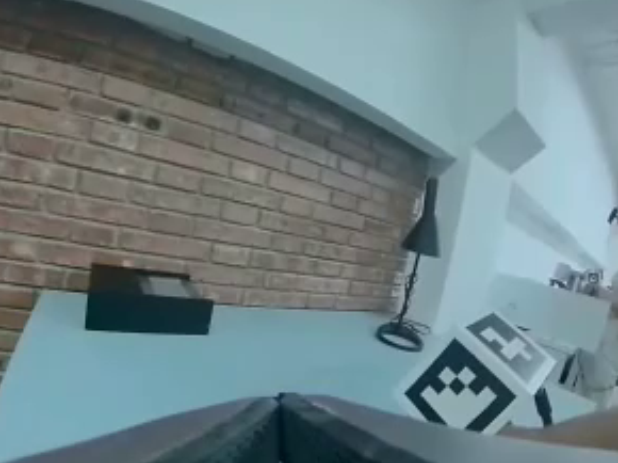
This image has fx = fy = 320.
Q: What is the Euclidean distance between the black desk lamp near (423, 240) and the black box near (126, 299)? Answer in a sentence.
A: A string stretched from the black desk lamp near (423, 240) to the black box near (126, 299) would measure 0.776 metres.
